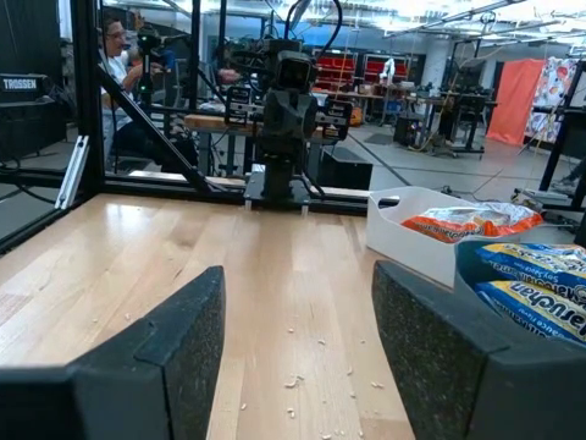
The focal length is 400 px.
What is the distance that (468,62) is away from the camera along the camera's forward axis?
4.577 metres

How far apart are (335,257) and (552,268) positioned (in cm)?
27.2

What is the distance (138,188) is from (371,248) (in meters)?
0.434

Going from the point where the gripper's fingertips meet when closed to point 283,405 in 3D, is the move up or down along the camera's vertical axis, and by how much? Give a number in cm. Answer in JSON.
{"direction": "down", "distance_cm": 12.7}

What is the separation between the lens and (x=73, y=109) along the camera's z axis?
672 mm

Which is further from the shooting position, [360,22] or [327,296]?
[360,22]

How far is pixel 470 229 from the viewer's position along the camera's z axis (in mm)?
521

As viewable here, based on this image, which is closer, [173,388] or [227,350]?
[173,388]

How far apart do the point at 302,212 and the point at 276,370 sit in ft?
1.398

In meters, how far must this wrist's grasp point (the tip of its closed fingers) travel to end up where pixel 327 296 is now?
0.383

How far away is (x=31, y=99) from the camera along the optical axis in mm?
695

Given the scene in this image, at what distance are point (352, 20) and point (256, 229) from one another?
464.9 cm

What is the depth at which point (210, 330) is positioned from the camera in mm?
85

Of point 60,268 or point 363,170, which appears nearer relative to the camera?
point 60,268

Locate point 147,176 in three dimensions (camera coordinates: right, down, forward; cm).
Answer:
(-28.9, -8.6, 76.4)

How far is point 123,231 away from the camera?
57.0 cm

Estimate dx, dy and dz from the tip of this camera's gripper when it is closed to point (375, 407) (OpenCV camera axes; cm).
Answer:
(6.5, 13.2, 21.6)

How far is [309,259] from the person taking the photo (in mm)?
567

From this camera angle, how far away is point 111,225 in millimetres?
587

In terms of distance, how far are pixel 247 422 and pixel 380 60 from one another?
16.306 ft

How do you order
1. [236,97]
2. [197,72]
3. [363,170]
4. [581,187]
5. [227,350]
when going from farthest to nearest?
1. [581,187]
2. [363,170]
3. [197,72]
4. [236,97]
5. [227,350]

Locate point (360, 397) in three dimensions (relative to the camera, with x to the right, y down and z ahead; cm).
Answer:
(5.5, 14.7, 33.3)

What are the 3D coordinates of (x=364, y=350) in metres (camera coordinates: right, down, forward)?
(0.069, 0.127, 0.394)

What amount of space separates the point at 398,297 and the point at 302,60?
1.819 ft

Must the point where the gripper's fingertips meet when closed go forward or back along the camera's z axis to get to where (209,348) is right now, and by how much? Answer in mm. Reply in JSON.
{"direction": "back", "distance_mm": 26}

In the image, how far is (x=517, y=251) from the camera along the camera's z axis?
0.426 metres

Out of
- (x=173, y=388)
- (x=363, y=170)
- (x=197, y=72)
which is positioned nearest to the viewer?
(x=173, y=388)
